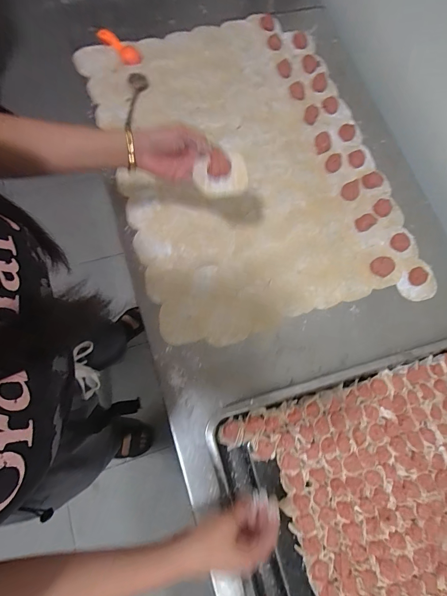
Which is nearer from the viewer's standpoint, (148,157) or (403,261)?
(148,157)

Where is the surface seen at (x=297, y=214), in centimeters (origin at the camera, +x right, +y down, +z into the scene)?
(14.1, -15.9, 65.4)

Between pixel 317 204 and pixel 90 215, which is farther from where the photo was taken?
pixel 317 204

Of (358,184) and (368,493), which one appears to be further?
(358,184)

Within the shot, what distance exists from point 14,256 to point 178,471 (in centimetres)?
114.7

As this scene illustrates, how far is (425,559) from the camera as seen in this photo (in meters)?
0.476

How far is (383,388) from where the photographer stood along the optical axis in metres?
0.539

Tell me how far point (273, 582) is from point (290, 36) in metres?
1.066

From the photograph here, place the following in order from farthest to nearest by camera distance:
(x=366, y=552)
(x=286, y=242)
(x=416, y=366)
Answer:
1. (x=286, y=242)
2. (x=416, y=366)
3. (x=366, y=552)

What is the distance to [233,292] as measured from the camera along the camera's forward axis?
59.2 cm

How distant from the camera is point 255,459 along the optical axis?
497mm

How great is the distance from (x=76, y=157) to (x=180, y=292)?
0.253 metres

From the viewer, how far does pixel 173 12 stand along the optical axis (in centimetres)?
80.5

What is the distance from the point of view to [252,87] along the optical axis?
750 millimetres

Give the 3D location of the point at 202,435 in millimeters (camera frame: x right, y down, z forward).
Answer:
(-33, 214, 533)

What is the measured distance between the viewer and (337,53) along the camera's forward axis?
73.2 cm

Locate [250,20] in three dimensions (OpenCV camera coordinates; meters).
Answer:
(0.063, -0.644, 0.792)

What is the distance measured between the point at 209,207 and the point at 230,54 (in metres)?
0.388

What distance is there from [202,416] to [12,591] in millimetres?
287

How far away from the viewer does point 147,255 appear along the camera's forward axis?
600mm

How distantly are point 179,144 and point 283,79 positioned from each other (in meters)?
0.432

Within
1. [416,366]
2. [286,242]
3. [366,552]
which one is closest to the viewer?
[366,552]

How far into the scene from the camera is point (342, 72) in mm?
731
